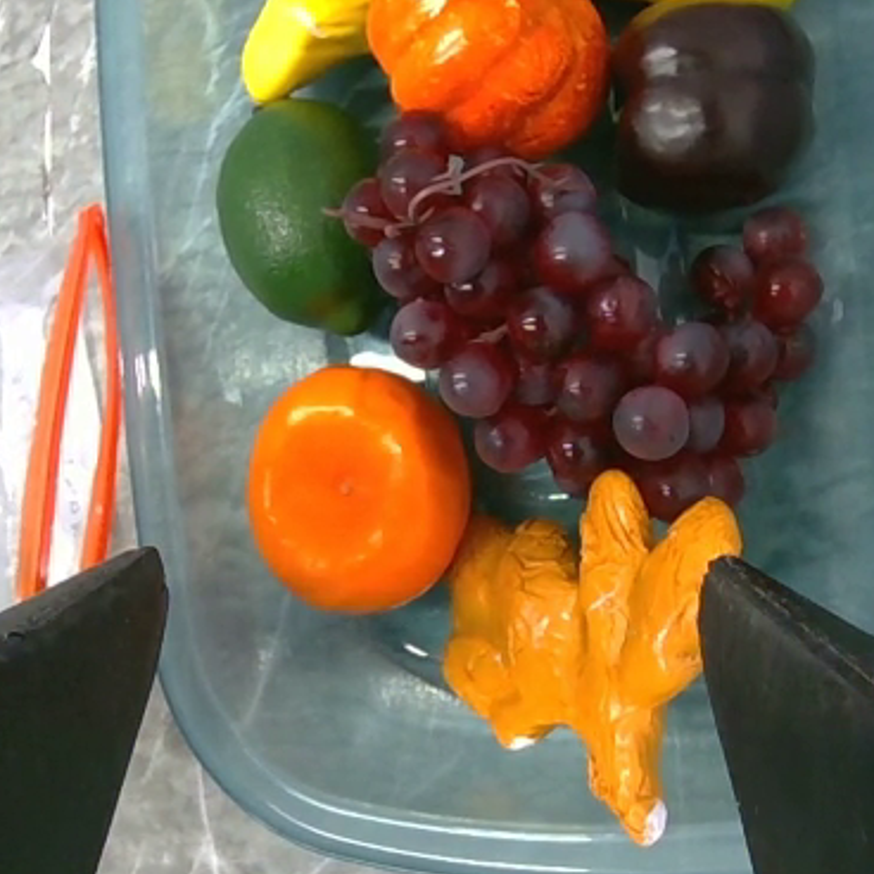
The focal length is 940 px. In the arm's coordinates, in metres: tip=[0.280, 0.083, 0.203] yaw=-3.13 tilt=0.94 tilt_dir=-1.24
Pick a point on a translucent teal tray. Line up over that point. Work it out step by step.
Translucent teal tray: pixel (305, 711)
Going straight down, the gripper lands at: (616, 522)
Error right in the picture ≈ -0.146 m
Error up in the picture ≈ -0.087 m
Picture right, in the arm's axes = (cos(yaw), sin(yaw)) = (cos(-3.13), sin(-3.13)) = (-1.000, -0.012)
Picture up, in the arm's axes = (-sin(yaw), cos(yaw)) = (0.012, -1.000)
Move = error right * picture right + error up * picture up = -0.146 * (-1.000, -0.012) + (-0.087) * (0.012, -1.000) = (0.145, 0.089) m
New position = tip + move = (0.280, 0.083) + (0.145, 0.089) = (0.425, 0.172) m
Distance to move = sqrt(0.145^2 + 0.089^2) = 0.170 m
Lined up to begin with (within 0.02 m)? 0.170 >= 0.02, so no
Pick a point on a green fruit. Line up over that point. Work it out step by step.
Green fruit: pixel (300, 153)
Going straight down, the gripper lands at: (616, 522)
Error right in the picture ≈ -0.107 m
Error up in the picture ≈ 0.118 m
Picture right, in the arm's axes = (cos(yaw), sin(yaw)) = (cos(-3.13), sin(-3.13)) = (-1.000, -0.012)
Picture up, in the arm's axes = (-sin(yaw), cos(yaw)) = (0.012, -1.000)
Move = error right * picture right + error up * picture up = -0.107 * (-1.000, -0.012) + 0.118 * (0.012, -1.000) = (0.108, -0.117) m
New position = tip + move = (0.280, 0.083) + (0.108, -0.117) = (0.388, -0.034) m
Distance to move = sqrt(0.108^2 + (-0.117)^2) = 0.159 m
Lined up to begin with (within 0.02 m)? 0.159 >= 0.02, so no
